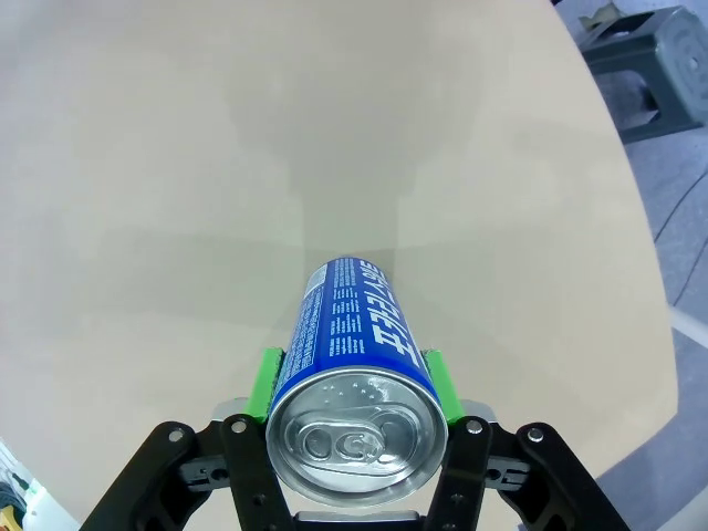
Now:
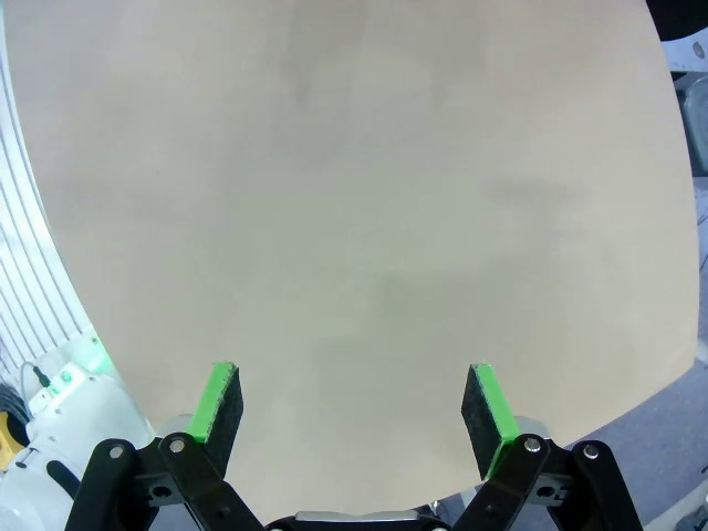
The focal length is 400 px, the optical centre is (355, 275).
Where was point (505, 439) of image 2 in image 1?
on the gripper
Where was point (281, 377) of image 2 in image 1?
hidden
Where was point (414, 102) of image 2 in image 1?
[169, 224]
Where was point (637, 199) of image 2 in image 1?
[539, 250]
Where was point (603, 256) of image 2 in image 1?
[493, 340]
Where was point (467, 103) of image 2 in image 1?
[230, 204]
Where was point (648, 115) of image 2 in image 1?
[538, 117]
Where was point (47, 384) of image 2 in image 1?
[26, 487]
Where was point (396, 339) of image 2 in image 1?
hidden
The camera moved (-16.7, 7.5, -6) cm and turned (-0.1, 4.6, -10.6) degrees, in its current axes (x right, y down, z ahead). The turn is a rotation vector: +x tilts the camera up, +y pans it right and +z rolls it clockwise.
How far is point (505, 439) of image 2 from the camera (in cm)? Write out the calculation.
Match in image 1: it moves with the camera, so can't triangulate
Depth ≈ 9.3 cm
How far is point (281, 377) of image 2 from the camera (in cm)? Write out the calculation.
Match in image 1: hidden, so can't triangulate
Depth ≈ 32.9 cm
